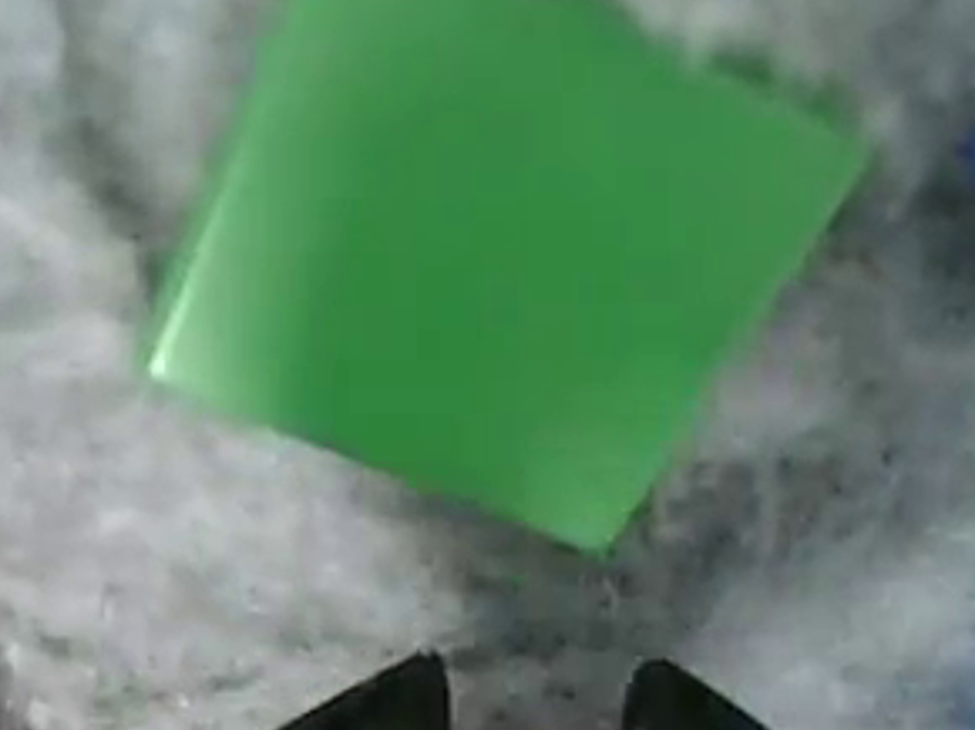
Question: Judging by the image, how wide do you think the green square at <482, 247> is? Use a full sentence.
Answer: The green square at <482, 247> measures 3.5 cm across.

Question: depth of the green square at <482, 247>
Use a full sentence.
Answer: The green square at <482, 247> has a depth from the camera of 9.5 cm.

